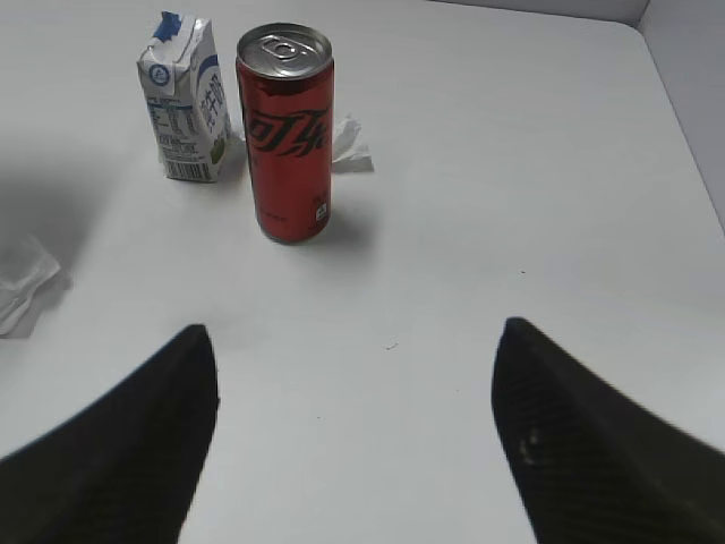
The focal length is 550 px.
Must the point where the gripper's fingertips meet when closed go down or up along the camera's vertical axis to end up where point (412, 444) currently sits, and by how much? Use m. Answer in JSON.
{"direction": "down", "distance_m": 0.086}

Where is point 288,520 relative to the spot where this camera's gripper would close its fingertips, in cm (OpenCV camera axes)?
(-3.9, 11.5, 17.1)

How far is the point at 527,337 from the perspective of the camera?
11.0 cm

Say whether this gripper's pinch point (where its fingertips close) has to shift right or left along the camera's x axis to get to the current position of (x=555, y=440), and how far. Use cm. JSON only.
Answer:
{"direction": "right", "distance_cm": 3.3}

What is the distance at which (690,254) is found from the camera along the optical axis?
429 mm

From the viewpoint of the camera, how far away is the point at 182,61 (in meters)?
0.36

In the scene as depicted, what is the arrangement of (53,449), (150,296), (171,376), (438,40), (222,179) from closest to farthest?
1. (53,449)
2. (171,376)
3. (150,296)
4. (222,179)
5. (438,40)

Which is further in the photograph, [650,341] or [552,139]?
[552,139]

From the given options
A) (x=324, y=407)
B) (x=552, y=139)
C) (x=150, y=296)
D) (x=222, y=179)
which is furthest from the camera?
(x=552, y=139)

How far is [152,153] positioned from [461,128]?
267mm

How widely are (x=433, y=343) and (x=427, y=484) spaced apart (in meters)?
0.09

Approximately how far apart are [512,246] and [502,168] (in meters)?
0.09

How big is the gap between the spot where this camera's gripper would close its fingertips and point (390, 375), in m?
0.23

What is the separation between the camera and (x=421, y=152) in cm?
48.0

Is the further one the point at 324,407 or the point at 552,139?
the point at 552,139

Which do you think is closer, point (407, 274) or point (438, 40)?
point (407, 274)

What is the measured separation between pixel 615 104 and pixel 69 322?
1.653 ft

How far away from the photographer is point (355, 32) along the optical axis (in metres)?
0.59

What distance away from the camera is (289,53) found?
1.018 ft

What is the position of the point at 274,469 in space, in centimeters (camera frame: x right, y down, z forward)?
(-5.0, 12.0, 30.8)

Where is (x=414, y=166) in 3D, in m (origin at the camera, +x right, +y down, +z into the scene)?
(0.041, -0.072, 0.469)

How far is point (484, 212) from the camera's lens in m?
0.44

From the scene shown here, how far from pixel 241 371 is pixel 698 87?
0.47 meters

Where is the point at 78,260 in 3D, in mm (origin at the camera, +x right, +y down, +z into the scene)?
(-197, 6, 386)

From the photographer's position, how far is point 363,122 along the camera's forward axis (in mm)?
499

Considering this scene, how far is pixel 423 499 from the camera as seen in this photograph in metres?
0.30

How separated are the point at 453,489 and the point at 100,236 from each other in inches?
11.48
